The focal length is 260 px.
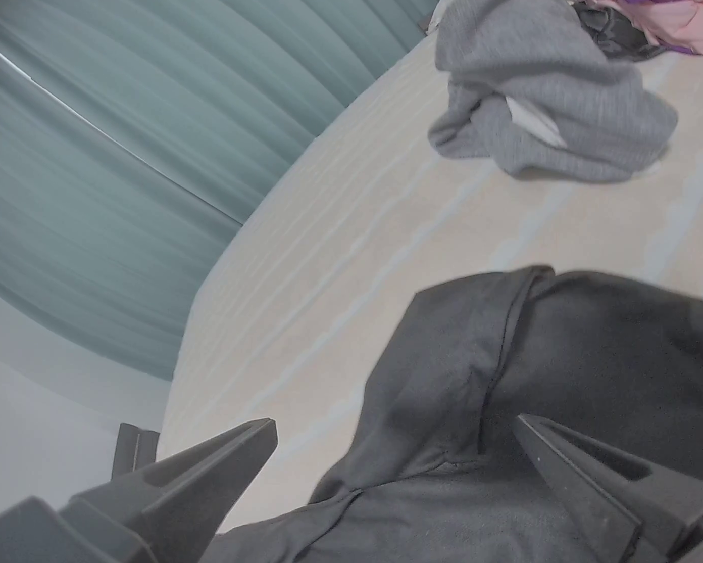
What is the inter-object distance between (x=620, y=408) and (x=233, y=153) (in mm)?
1413

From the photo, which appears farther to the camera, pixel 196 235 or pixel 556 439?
pixel 196 235

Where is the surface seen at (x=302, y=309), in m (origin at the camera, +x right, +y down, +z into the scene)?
(-0.058, 0.032, 0.311)

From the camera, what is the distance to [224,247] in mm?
1402

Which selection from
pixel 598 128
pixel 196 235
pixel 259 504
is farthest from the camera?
pixel 196 235

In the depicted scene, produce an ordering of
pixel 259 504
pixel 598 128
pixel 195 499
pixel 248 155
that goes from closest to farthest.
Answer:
pixel 195 499
pixel 598 128
pixel 259 504
pixel 248 155

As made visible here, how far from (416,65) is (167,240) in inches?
56.17

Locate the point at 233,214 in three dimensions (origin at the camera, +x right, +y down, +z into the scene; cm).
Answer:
(-61.8, -34.6, 130.3)

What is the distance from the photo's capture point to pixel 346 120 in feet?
2.360

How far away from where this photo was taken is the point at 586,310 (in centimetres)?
9.1

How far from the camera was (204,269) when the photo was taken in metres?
1.458

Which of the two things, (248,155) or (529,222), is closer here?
(529,222)

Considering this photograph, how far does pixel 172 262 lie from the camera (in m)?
1.387

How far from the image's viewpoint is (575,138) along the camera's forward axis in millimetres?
114

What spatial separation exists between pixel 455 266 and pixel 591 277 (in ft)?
0.302

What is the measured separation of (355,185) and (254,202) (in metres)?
1.069

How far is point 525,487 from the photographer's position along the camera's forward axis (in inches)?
3.12

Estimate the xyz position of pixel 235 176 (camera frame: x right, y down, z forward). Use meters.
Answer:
(-0.570, -0.507, 1.193)

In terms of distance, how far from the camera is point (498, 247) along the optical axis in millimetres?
157

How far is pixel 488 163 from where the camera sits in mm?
200

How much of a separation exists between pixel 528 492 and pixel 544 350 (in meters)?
0.067

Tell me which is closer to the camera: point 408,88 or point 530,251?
point 530,251

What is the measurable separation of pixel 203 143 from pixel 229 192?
0.872 feet
